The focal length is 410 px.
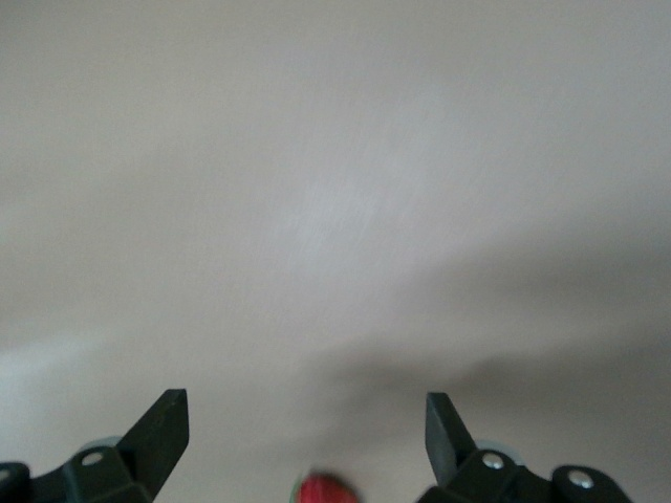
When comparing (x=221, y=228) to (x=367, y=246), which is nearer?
(x=367, y=246)

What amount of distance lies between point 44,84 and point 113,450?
277 millimetres

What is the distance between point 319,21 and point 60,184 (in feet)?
0.678

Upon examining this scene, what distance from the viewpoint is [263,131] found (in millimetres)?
228

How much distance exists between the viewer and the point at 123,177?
10.24 inches

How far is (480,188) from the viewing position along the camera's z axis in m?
0.195

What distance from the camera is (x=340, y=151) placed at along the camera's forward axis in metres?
0.216

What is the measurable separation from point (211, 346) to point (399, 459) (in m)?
0.126

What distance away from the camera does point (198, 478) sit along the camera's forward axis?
10.03 inches

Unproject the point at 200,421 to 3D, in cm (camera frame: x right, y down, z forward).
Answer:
(-8.6, 10.5, 25.2)

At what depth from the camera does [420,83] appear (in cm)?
20.1

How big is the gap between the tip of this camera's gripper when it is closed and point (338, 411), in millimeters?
67

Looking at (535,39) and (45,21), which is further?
(45,21)

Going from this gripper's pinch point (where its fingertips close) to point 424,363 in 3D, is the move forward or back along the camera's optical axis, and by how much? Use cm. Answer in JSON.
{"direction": "forward", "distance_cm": 4.4}

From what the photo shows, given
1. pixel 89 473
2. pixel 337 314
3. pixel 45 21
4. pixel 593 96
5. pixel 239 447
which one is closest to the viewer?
pixel 89 473

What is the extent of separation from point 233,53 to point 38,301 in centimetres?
22.3

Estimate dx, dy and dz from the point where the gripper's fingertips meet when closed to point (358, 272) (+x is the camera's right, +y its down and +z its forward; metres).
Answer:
(0.021, -0.049, 0.052)

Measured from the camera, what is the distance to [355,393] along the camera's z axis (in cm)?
22.0

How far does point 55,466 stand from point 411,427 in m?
0.266

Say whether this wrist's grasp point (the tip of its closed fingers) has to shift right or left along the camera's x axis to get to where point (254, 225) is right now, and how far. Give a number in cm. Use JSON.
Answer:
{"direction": "left", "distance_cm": 3.7}

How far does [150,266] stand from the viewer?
257 millimetres

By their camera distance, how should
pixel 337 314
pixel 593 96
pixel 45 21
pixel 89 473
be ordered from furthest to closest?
pixel 45 21
pixel 337 314
pixel 593 96
pixel 89 473

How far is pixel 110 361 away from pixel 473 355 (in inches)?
9.16

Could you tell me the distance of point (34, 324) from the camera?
292 mm

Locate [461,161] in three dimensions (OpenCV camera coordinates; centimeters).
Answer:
(6.0, -4.5, 19.7)

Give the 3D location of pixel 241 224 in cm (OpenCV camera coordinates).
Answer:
(-5.6, -1.6, 23.6)

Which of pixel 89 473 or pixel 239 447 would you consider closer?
pixel 89 473
